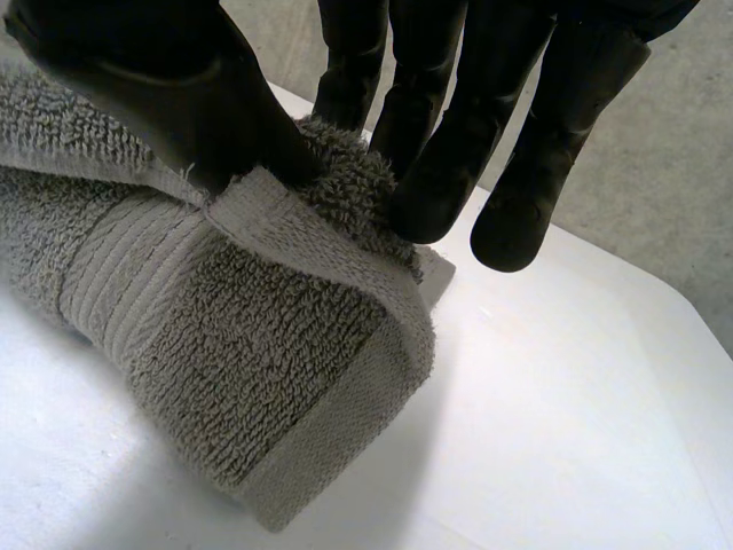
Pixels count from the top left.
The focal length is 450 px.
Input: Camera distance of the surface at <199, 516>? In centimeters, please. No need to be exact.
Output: 14 centimeters.
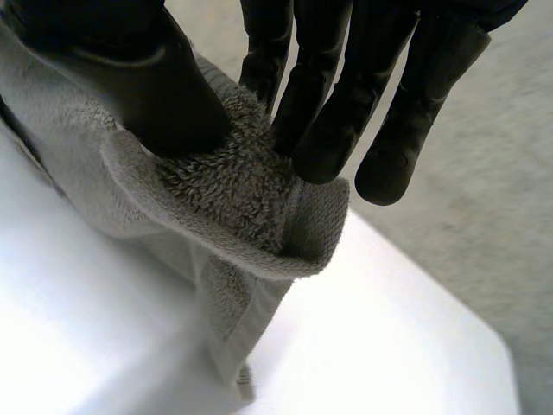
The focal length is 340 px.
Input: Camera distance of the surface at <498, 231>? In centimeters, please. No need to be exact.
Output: 65 centimeters.
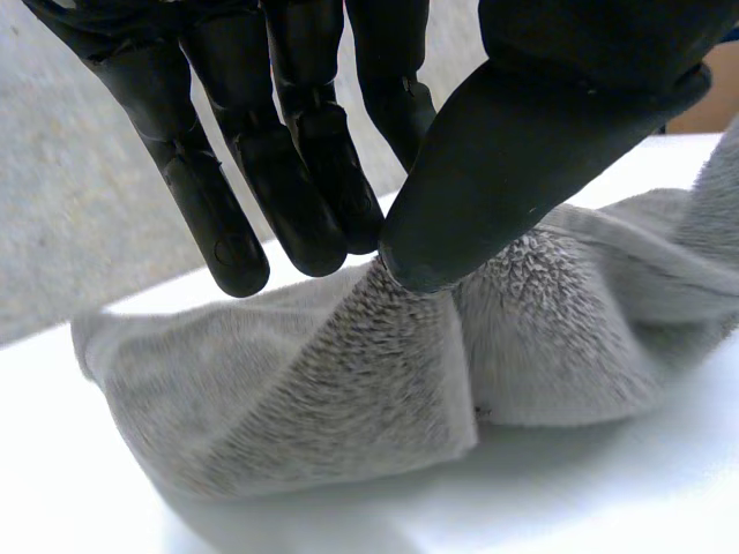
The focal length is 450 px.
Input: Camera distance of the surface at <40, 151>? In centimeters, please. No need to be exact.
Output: 52 centimeters.
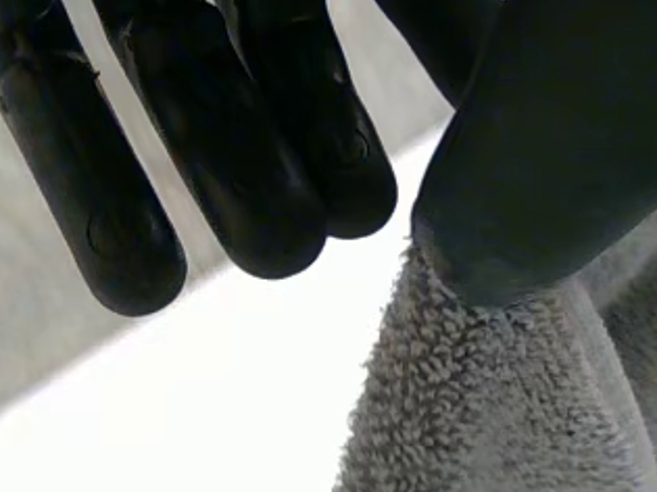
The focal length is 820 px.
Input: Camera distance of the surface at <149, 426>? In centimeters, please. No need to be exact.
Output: 62 centimeters.
